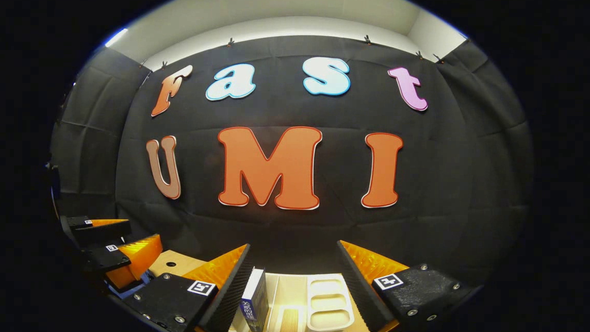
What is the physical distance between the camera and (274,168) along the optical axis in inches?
21.47

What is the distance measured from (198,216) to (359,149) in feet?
2.30

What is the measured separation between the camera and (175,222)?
1.944 ft

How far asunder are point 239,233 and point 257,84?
2.310 ft

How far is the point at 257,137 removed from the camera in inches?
22.09

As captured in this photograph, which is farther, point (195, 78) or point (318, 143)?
point (195, 78)

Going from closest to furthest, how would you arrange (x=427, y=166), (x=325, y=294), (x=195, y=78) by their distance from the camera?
(x=325, y=294) → (x=427, y=166) → (x=195, y=78)

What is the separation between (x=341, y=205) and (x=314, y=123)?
334 millimetres

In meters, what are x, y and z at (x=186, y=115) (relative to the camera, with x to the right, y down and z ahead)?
(-0.485, -0.270, 0.603)

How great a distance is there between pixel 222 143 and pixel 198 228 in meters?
0.44

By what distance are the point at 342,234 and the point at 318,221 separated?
110mm

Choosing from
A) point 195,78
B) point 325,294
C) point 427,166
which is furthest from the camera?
point 195,78

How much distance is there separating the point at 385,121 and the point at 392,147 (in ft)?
0.39

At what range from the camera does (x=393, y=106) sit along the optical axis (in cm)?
55.7

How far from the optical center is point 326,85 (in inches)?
23.23

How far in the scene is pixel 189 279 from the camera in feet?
0.19

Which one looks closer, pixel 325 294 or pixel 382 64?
pixel 325 294

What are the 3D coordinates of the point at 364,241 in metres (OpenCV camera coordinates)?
(0.277, 0.328, 0.541)

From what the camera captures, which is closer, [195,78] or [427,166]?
[427,166]

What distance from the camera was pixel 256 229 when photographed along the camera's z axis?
22.59 inches

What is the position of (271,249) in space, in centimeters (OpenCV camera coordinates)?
(-9.4, 38.3, 58.4)

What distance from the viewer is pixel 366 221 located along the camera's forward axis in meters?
0.54

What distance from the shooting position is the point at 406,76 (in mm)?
579
